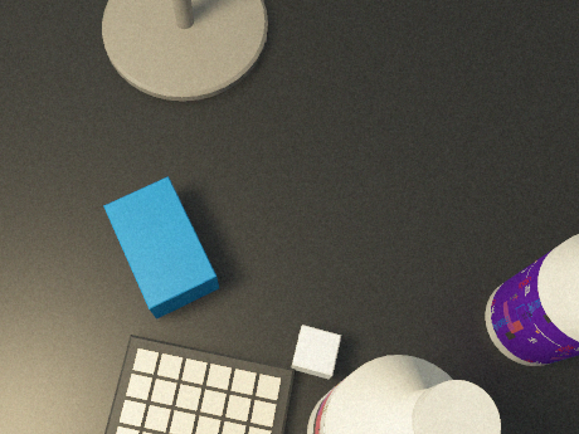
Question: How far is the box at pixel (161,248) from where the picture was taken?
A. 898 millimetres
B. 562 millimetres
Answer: B

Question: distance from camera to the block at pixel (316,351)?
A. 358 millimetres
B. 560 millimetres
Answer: B

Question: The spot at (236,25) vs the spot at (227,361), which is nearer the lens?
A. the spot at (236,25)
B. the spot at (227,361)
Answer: B

